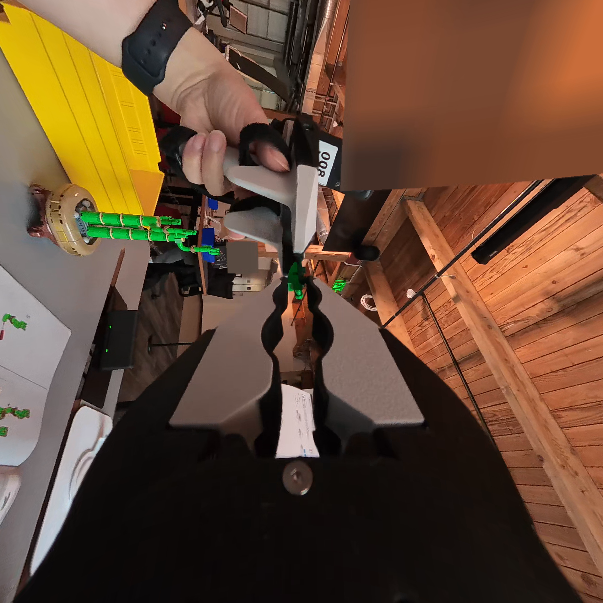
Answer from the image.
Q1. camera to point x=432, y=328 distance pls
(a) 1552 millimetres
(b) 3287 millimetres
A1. b

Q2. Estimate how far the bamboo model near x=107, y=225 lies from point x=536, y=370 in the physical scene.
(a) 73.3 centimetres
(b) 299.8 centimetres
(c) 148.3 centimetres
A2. b

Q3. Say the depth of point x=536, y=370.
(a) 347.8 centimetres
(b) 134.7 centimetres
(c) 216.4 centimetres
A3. c

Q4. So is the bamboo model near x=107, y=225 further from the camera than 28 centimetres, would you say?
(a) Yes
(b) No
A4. a

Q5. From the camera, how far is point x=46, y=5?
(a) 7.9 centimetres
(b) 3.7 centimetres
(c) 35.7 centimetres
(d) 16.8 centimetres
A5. d

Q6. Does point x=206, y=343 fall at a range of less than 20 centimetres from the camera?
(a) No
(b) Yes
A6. b

